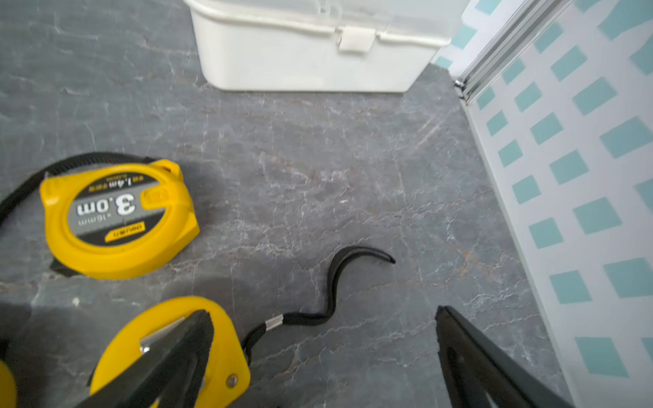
For a straight-on approach to the clip-up tape measure, shift the end effector 10.5 cm left and 2.4 cm up.
The clip-up tape measure lies ahead of the gripper tips, along the gripper axis, by 3.7 cm.
